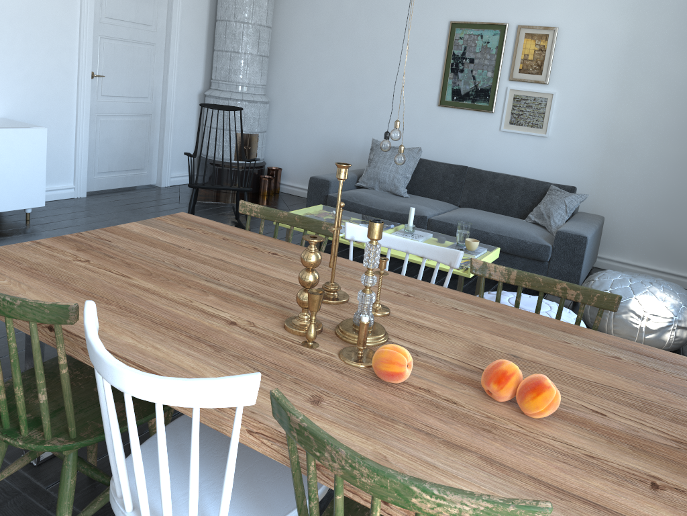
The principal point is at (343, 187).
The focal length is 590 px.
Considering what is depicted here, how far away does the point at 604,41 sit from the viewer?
5039mm

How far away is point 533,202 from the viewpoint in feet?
16.5

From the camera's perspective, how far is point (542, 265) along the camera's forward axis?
14.2 ft

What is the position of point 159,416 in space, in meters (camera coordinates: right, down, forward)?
(-0.32, 0.40, 1.04)

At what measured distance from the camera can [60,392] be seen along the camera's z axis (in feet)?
5.22

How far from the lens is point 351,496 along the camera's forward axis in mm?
1008

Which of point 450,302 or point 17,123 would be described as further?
point 17,123

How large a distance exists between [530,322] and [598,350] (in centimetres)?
20

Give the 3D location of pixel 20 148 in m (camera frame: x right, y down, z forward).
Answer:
(-2.38, -0.28, 4.35)

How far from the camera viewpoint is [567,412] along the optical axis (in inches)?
50.0

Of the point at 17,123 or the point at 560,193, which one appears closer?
the point at 560,193

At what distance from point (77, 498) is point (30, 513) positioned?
0.43ft

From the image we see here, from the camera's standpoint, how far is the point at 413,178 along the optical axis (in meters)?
5.56

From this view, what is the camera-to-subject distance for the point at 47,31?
194 inches

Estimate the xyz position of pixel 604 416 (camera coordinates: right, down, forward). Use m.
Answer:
(0.56, 0.49, 1.28)

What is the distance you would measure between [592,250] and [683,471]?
12.1 feet

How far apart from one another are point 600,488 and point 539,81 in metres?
4.71

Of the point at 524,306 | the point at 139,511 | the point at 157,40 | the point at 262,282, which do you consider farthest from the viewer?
the point at 157,40

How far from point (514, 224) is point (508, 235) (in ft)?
1.09

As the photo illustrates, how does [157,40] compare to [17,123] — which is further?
[17,123]

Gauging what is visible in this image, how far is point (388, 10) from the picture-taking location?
5.99 metres

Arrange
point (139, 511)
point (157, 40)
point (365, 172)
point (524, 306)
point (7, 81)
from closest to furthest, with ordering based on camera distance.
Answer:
point (139, 511) → point (524, 306) → point (7, 81) → point (365, 172) → point (157, 40)

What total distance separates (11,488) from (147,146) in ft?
15.4
